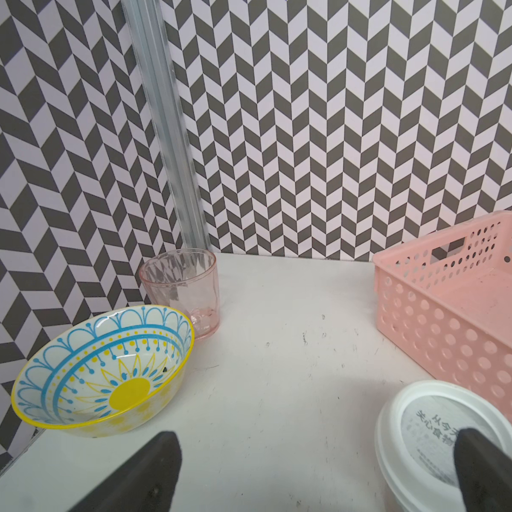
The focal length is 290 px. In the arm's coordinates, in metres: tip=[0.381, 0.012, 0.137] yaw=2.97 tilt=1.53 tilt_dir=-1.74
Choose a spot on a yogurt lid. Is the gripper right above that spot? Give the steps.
Yogurt lid: pixel (421, 420)
Where the gripper would land: below the image
Gap right in the image ≈ 0.065 m
Gap up in the image ≈ 0.039 m
Image right, in the arm's axes = (cos(yaw), sin(yaw)) = (cos(2.97), sin(2.97)) = (-0.985, 0.171)
Image up, in the arm's axes = (-sin(yaw), cos(yaw)) = (-0.171, -0.985)
Move = gap right × image right + gap up × image up = 0.065 × (-0.985, 0.171) + 0.039 × (-0.171, -0.985) = (-0.071, -0.027) m
New position = tip + move = (0.381, 0.012) + (-0.071, -0.027) = (0.310, -0.015) m
Length of the move = √((-0.071)² + (-0.027)²) = 0.076 m
Lined up (within 0.02 m)? 0.076 ≥ 0.02, so no
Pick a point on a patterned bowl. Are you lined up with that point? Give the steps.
Patterned bowl: pixel (103, 377)
Where the gripper would land: below the image
Gap right in the image ≈ -0.171 m
Gap up in the image ≈ 0.115 m
Image right, in the arm's axes = (cos(yaw), sin(yaw)) = (cos(2.97), sin(2.97)) = (-0.985, 0.171)
Image up, in the arm's axes = (-sin(yaw), cos(yaw)) = (-0.171, -0.985)
Move = gap right × image right + gap up × image up = -0.171 × (-0.985, 0.171) + 0.115 × (-0.171, -0.985) = (0.149, -0.143) m
New position = tip + move = (0.381, 0.012) + (0.149, -0.143) = (0.530, -0.131) m
Length of the move = √(0.149² + (-0.143)²) = 0.207 m
Lined up (within 0.02 m)? 0.207 ≥ 0.02, so no
